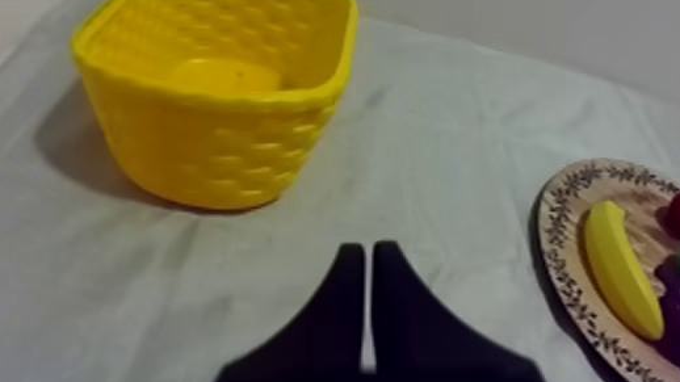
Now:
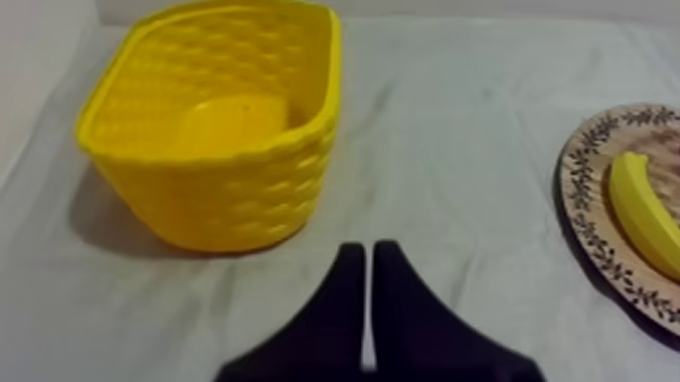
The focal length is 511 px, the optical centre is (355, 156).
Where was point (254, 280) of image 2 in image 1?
[215, 241]
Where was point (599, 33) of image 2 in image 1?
[594, 89]
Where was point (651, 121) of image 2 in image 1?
[633, 180]
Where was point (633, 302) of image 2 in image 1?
[594, 344]
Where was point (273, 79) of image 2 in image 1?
[274, 51]
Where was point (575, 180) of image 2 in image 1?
[553, 217]
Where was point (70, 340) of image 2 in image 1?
[8, 260]
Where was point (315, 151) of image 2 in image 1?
[314, 120]
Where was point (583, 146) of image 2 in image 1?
[565, 187]
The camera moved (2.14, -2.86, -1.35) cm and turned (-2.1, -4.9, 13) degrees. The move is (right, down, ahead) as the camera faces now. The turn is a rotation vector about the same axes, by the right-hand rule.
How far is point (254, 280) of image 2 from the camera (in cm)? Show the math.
Match in image 1: (215, 241)
Lens distortion: small
Without the rotation = (215, 241) rotated by (2.1, 4.9, -13) degrees = (281, 244)
Parallax in y = 244 - 280 = -36 px
Pixels from centre = 244 - 156 = 88 px
Depth = (focal length · move down - pixels from centre · move ahead) / parallax = (511 · (-2.86) - 88 · (-1.35)) / (-36) = (-1461.46 - (-118.8)) / (-36) = -1342.66 / (-36) = 37.3 cm
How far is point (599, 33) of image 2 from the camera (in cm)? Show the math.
Match in image 1: (594, 89)
Lens distortion: too large to triangulate
Depth by eye ≈ 67.6 cm
